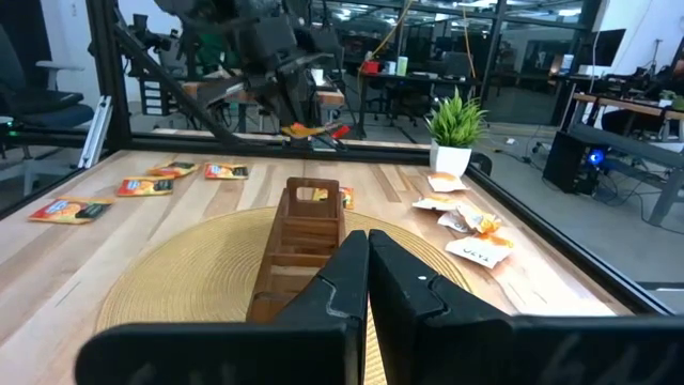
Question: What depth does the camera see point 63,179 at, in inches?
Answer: Approx. 21.4 in.

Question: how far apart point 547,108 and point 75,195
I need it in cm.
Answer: Approx. 463.6 cm.

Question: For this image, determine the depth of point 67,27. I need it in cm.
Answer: Approx. 276.2 cm.

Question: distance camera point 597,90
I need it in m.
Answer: Approx. 3.269 m.

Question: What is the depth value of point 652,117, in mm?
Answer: Approx. 2780 mm.

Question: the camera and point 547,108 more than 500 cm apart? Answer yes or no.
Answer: No.

